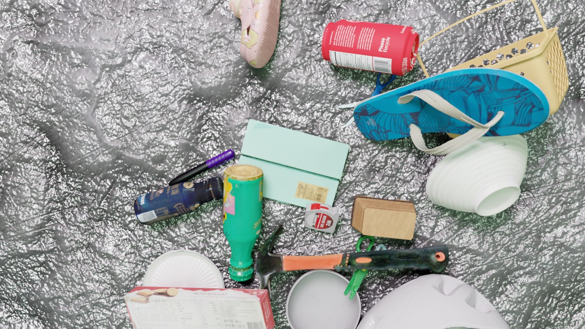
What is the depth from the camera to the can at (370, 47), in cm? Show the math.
Edges: (322, 39), (417, 51)
Actual size across the line of sight ≈ 15.4 cm
Size in pixels = √((417 - 322)² + (51 - 39)²) = 96 px
Focal length ≈ 420 px
Distance from the camera = focal length × actual size / size in pixels = 420 × 15.4 / 96 = 67.4 cm
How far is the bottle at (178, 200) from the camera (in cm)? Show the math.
Edges: (134, 212), (223, 186)
Actual size across the line of sight ≈ 16.5 cm
Size in pixels = √((223 - 134)² + (212 - 186)²) = 93 px
Distance from the camera = focal length × actual size / size in pixels = 420 × 16.5 / 93 = 74.5 cm
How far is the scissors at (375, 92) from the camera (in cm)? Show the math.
Edges: (394, 74), (342, 127)
Actual size across the line of sight ≈ 13.0 cm
Size in pixels = √((394 - 342)² + (127 - 74)²) = 74 px
Distance from the camera = focal length × actual size / size in pixels = 420 × 13.0 / 74 = 73.8 cm
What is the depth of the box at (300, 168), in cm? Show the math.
Edges: (241, 148), (342, 176)
Actual size across the line of sight ≈ 18.8 cm
Size in pixels = √((342 - 241)² + (176 - 148)²) = 105 px
Distance from the camera = focal length × actual size / size in pixels = 420 × 18.8 / 105 = 75.2 cm
